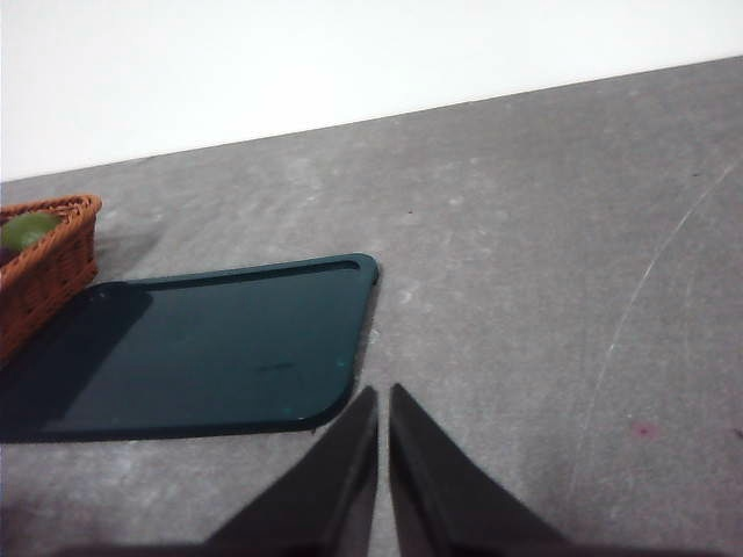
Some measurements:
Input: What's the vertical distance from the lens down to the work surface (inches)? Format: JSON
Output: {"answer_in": 8.2}
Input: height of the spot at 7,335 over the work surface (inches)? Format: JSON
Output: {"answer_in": 0.7}
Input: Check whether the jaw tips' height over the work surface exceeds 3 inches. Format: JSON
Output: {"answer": true}
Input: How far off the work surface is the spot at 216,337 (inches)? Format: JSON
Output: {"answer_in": 0.0}
